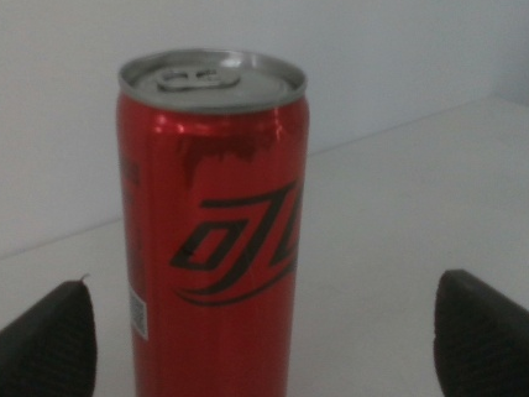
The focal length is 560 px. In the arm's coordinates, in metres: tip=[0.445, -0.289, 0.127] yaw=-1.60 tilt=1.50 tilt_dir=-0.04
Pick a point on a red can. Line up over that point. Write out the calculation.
Red can: at (214, 111)
Spot straight below the gripper: below the image
Gap right in the image ≈ -0.013 m
Gap up in the image ≈ 0.034 m
Image right, in the arm's axes = (cos(yaw), sin(yaw)) = (cos(-1.60), sin(-1.60)) = (-0.029, -1.000)
Image up, in the arm's axes = (-sin(yaw), cos(yaw)) = (1.000, -0.029)
Move = gap right × image right + gap up × image up = -0.013 × (-0.029, -1.000) + 0.034 × (1.000, -0.029) = (0.034, 0.012) m
Goal = tip + move = (0.445, -0.289) + (0.034, 0.012) = (0.479, -0.277) m
Distance to move = √(0.034² + 0.012²) = 0.036 m
Already lined up (within 0.02 m)? 0.036 ≥ 0.02, so no
